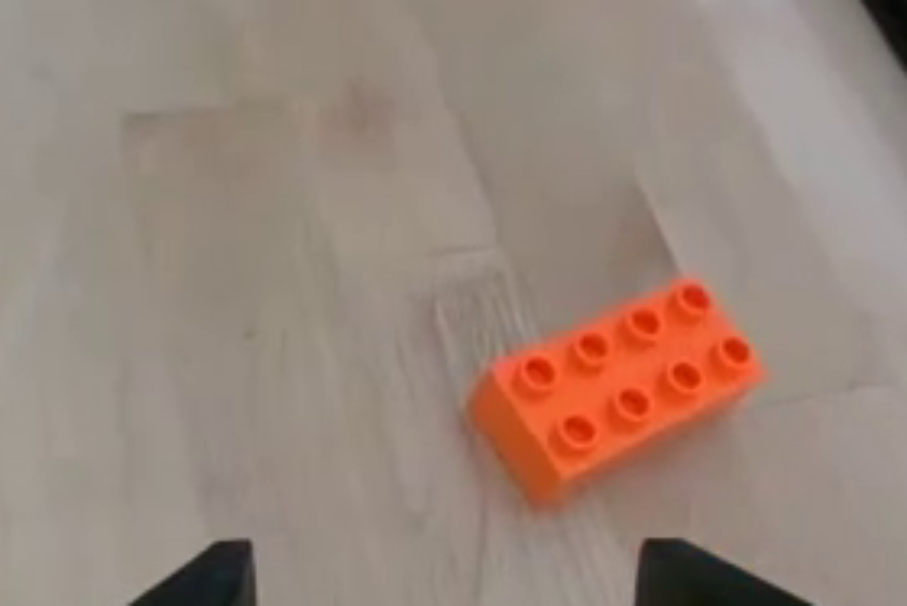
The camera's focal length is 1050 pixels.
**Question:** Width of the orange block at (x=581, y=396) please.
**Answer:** about 3.1 cm

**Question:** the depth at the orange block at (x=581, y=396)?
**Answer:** about 23.7 cm

